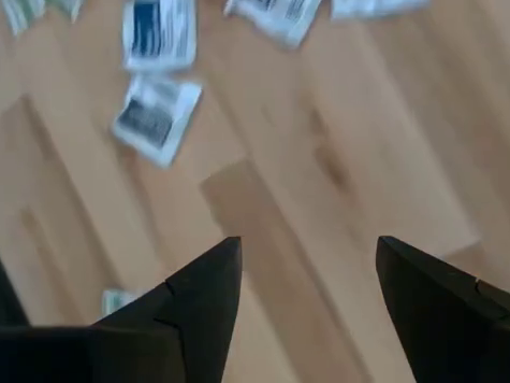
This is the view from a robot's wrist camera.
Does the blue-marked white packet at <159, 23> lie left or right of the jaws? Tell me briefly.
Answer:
Should be left.
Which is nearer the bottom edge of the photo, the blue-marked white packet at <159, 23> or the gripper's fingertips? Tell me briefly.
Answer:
The gripper's fingertips are nearer the bottom of the photo than the blue-marked white packet at <159, 23>.
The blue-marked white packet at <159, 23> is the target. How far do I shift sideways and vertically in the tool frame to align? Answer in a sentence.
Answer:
Go 9 cm left and 8 cm up.
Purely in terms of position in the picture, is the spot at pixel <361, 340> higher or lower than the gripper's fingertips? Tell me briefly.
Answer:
In the picture, the spot at pixel <361, 340> appears lower than the gripper's fingertips.
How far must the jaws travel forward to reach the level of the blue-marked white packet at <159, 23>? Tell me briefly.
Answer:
The blue-marked white packet at <159, 23>: 14 cm.
